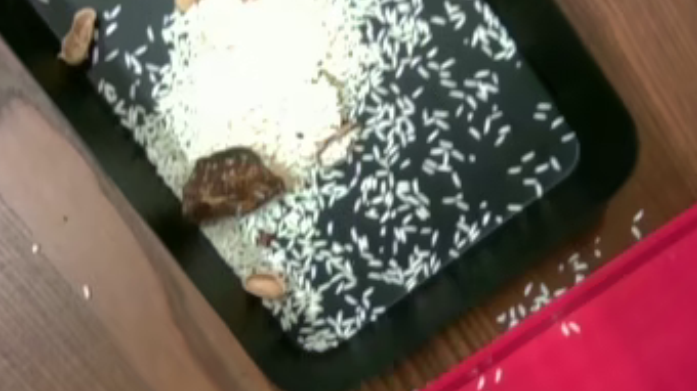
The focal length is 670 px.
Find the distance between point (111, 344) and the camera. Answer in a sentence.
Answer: The depth of point (111, 344) is 316 mm.
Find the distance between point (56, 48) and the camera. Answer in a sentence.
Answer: The depth of point (56, 48) is 302 mm.
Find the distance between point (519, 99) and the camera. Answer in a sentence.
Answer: The depth of point (519, 99) is 313 mm.
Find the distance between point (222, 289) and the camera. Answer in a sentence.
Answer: The depth of point (222, 289) is 298 mm.
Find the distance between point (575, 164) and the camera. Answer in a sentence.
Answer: The depth of point (575, 164) is 315 mm.
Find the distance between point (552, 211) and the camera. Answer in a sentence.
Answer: The depth of point (552, 211) is 308 mm.
